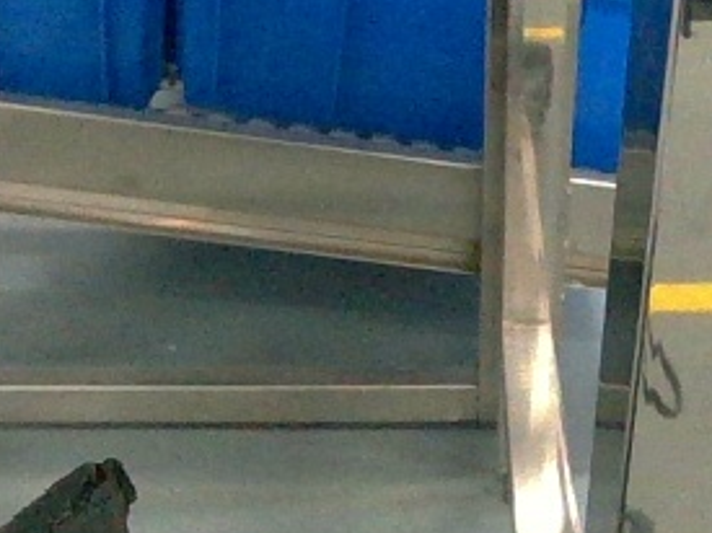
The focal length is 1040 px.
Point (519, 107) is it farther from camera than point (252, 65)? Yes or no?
no
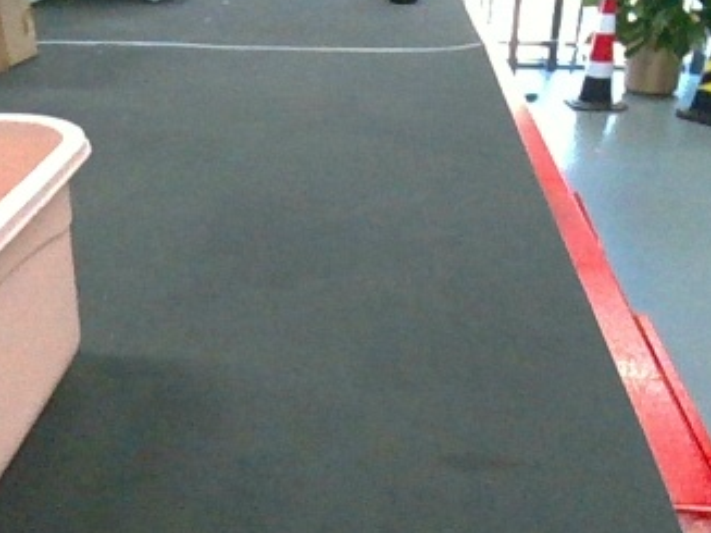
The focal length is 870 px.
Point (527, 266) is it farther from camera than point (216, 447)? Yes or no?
yes
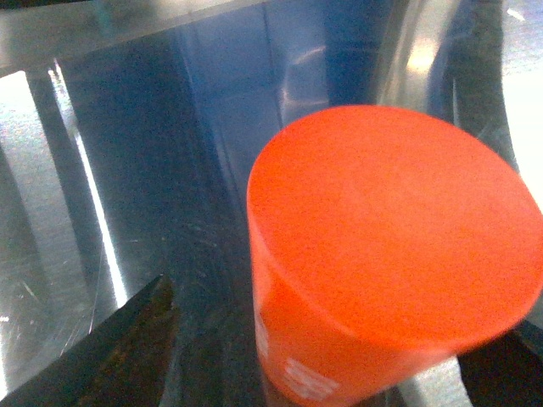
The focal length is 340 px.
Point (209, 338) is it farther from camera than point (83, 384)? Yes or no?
yes
